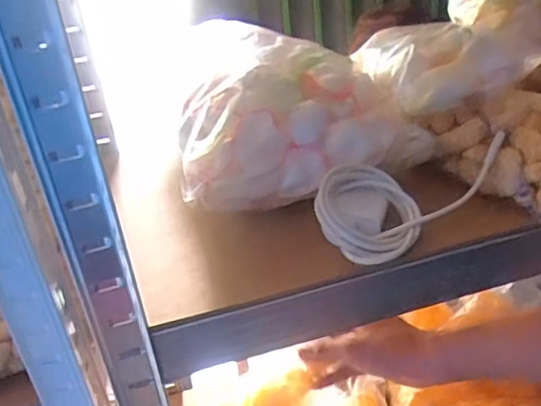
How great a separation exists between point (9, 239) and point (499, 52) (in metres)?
0.39

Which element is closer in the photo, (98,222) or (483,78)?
(98,222)

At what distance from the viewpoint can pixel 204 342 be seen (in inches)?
15.18

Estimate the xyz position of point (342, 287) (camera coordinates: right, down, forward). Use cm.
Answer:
(5.1, 6.0, 39.8)

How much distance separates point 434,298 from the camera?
43.0 centimetres

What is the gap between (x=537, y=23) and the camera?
55.1 centimetres

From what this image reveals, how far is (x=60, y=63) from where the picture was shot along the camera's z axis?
26.6 cm

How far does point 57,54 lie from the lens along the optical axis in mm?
264

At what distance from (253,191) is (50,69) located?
20.1 cm

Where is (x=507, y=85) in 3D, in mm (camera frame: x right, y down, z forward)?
(195, -97, 461)

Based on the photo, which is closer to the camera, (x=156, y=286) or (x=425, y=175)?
(x=156, y=286)

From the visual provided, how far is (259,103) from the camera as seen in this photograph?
0.44 m

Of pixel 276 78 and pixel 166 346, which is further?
pixel 276 78

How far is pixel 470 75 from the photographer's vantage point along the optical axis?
1.458 ft

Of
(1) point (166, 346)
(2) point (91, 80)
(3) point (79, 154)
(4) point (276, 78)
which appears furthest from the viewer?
(2) point (91, 80)

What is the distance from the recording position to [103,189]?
30.4 centimetres

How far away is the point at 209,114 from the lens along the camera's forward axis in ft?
1.51

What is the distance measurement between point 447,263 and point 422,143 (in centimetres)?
10.6

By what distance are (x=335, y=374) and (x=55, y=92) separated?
0.41 metres

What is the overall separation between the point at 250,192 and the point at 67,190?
6.46 inches

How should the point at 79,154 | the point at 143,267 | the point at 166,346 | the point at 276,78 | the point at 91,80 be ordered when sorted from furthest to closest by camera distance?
the point at 91,80, the point at 276,78, the point at 143,267, the point at 166,346, the point at 79,154

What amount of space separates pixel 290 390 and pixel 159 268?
0.21 metres

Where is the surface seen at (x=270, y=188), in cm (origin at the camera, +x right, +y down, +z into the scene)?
(0.0, -1.2, 44.3)
